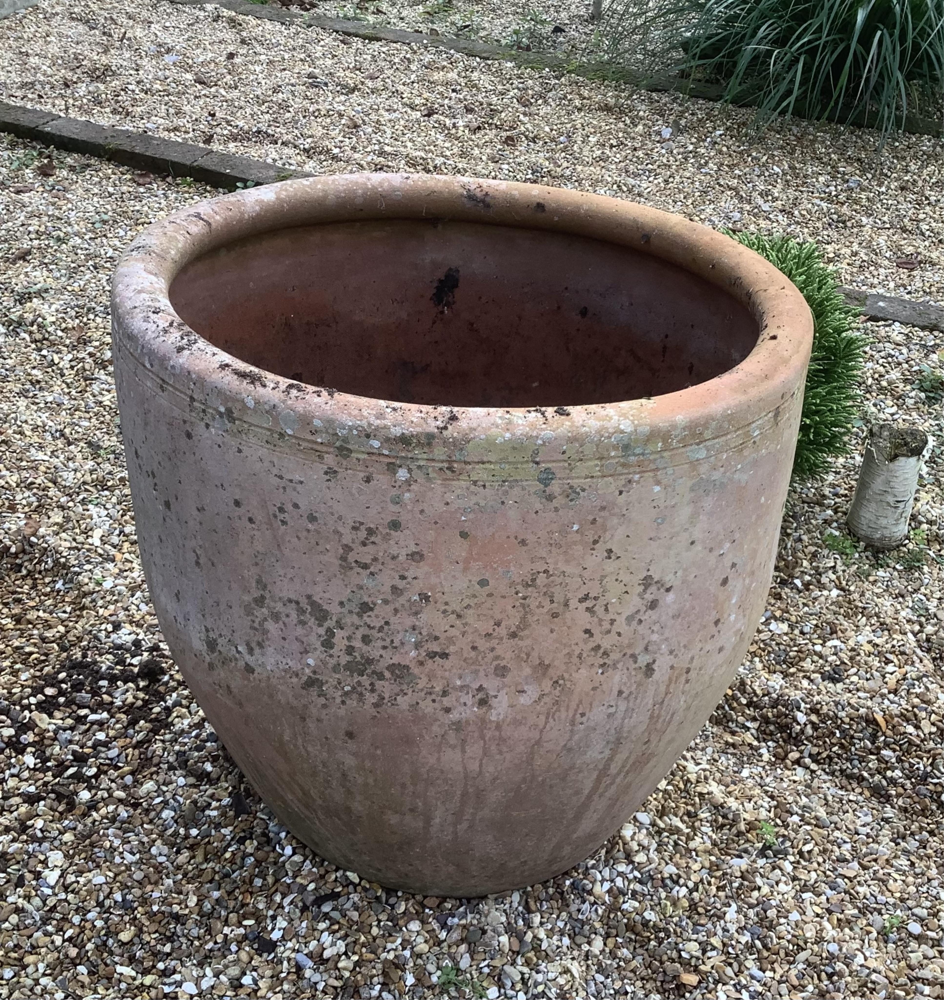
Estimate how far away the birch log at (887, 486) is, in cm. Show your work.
Opposite edges: (898, 427), (871, 546)
Actual size ≈ 33.5 cm
Size in pixels = √((898 − 871)² + (546 − 427)²) = 122 px
Focal length ≈ 1010 px
Depth = focal length × actual size ÷ size in pixels = 1010 × 33.5 ÷ 122 = 277.3 cm
